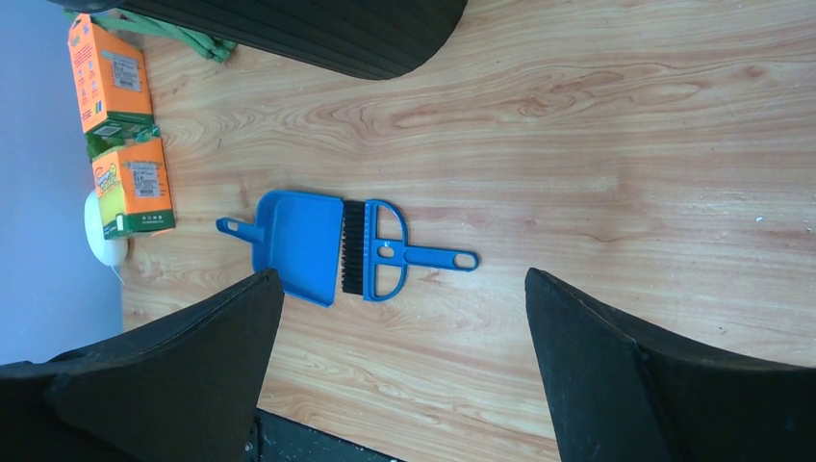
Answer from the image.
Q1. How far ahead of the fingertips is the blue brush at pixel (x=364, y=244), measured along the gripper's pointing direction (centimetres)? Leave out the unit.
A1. 18.6

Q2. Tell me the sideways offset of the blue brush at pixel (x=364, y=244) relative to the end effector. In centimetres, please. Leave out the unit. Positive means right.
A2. -3.7

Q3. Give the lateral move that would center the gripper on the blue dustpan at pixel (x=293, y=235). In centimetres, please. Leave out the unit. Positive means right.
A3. -12.9

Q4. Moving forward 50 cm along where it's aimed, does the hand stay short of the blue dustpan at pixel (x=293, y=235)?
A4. no

